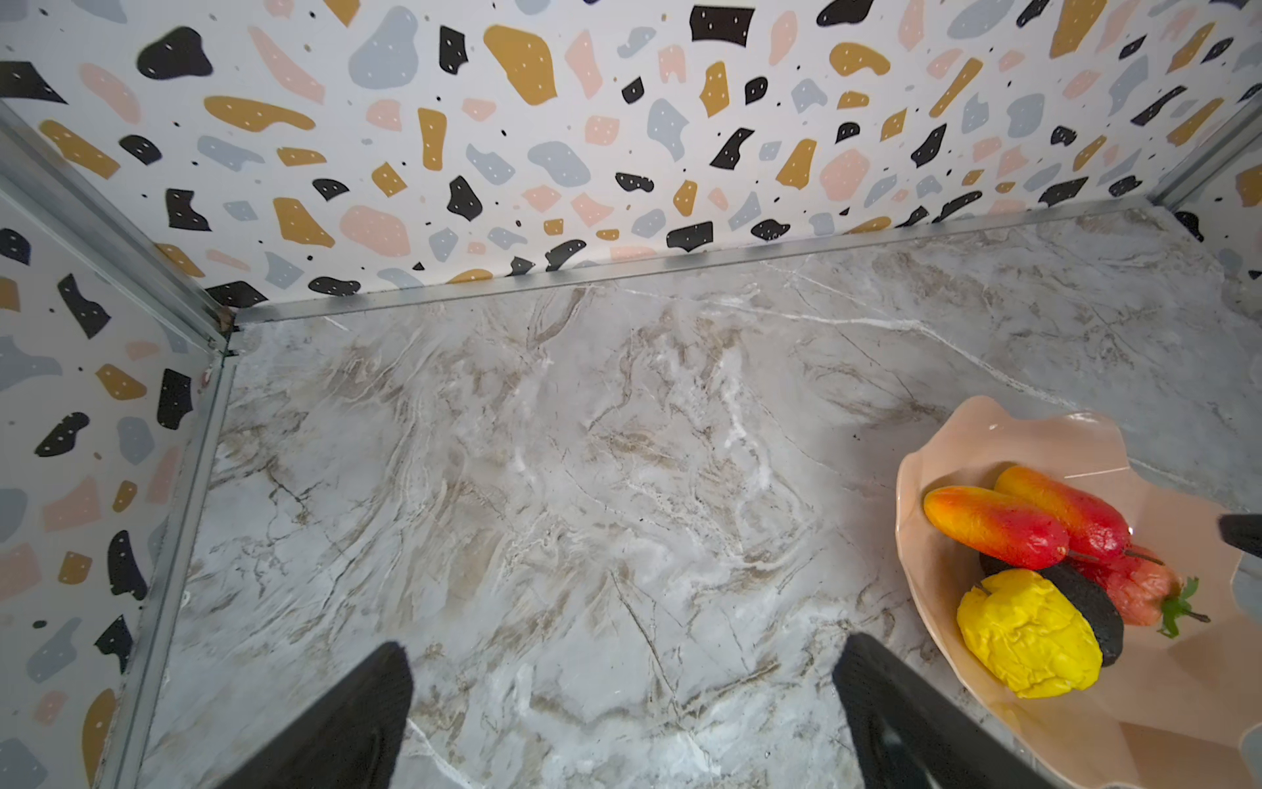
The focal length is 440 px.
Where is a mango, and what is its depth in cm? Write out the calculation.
Location: (983, 519)
Edge pixels: (983, 553), (1008, 495)
Size in pixels = √((1008 - 983)² + (553 - 495)²) = 63 px
Real size ≈ 4.2 cm
Depth = focal length · real size / size in pixels = 440 · 4.2 / 63 = 29.3 cm
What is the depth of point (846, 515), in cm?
38.0
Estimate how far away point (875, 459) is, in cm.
40.5
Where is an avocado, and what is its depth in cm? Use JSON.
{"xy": [1088, 598], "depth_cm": 30.4}
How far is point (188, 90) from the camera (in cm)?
32.0
